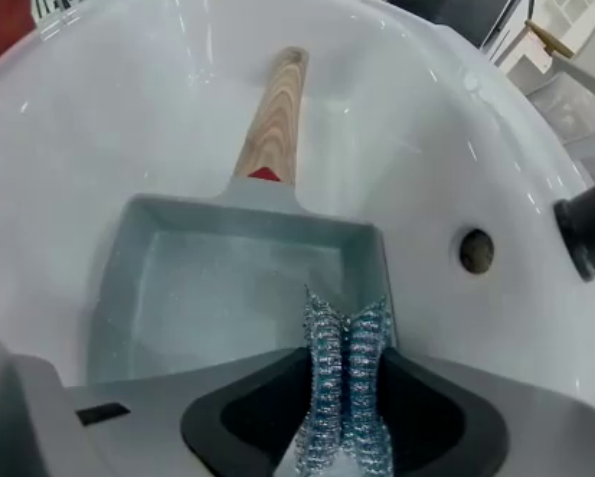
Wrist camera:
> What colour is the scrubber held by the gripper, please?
Blue and silver
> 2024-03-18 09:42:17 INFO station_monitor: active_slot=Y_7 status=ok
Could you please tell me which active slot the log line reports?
The active slot is Y_7.
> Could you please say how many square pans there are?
There is one square pan.
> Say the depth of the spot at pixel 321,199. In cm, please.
17.8 centimetres
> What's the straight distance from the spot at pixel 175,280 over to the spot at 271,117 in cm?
12.8 centimetres
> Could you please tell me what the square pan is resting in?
The sink
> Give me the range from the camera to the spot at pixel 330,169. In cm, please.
18.8 centimetres
